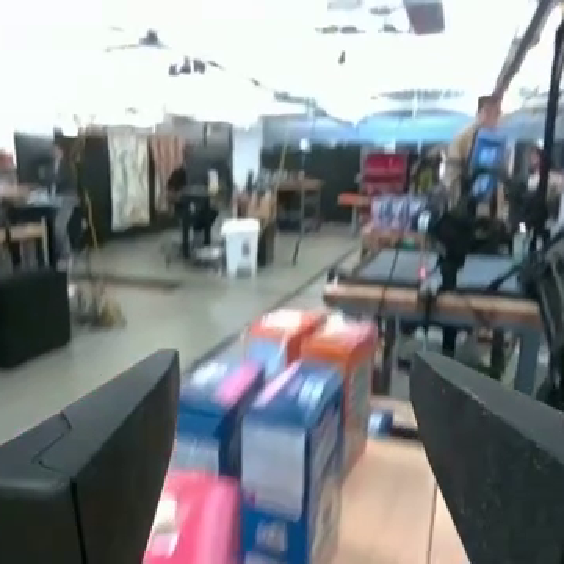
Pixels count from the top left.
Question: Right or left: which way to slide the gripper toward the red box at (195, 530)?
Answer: left

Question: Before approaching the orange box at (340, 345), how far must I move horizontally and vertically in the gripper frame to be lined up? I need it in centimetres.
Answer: right 5.4cm, then down 12.1cm

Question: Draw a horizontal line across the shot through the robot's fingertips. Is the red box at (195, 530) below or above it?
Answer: below

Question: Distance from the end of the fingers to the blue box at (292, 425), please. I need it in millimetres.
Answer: 171mm

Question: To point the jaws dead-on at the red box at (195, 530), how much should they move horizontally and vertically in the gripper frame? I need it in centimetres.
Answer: left 3.2cm, then down 9.2cm

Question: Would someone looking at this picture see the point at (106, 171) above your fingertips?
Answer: yes

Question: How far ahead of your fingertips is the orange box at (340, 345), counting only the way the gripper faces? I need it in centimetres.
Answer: 25.6cm

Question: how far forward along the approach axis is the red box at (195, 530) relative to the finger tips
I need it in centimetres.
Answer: 4.7cm

